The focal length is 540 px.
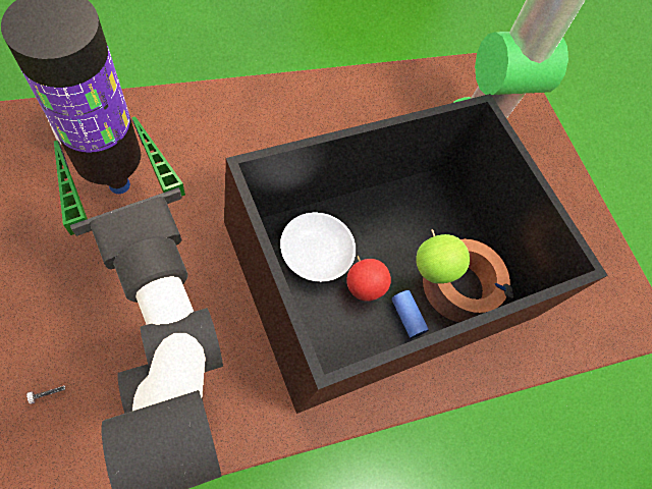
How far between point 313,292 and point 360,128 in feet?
0.796

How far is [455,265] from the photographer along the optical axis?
2.361 feet

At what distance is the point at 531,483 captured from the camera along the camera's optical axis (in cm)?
144.6

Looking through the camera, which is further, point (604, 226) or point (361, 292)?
point (604, 226)

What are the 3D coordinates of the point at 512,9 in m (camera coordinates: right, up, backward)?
(0.777, 0.978, -2.276)

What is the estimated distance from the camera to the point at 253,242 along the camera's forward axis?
65.5cm

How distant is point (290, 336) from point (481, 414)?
1071mm

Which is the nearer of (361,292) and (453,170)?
(361,292)

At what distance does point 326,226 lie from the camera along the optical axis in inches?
32.40

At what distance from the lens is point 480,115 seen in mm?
806

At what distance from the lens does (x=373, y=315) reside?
0.788 m

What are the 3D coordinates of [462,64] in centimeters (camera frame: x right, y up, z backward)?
(26.2, 34.6, -105.0)

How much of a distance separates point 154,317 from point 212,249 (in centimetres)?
25.7

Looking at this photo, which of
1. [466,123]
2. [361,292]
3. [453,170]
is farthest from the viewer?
[453,170]

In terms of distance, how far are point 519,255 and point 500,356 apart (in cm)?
15.2

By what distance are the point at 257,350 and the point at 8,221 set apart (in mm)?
398

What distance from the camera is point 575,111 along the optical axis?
2.081 m

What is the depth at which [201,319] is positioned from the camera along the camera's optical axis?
0.542 meters

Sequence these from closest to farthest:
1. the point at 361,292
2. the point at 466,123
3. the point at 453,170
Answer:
the point at 361,292 < the point at 466,123 < the point at 453,170

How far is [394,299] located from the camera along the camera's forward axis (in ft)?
2.572

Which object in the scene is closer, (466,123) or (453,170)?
(466,123)

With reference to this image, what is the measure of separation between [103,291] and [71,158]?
0.188 metres

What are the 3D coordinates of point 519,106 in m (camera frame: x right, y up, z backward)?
(0.363, 0.260, -1.029)
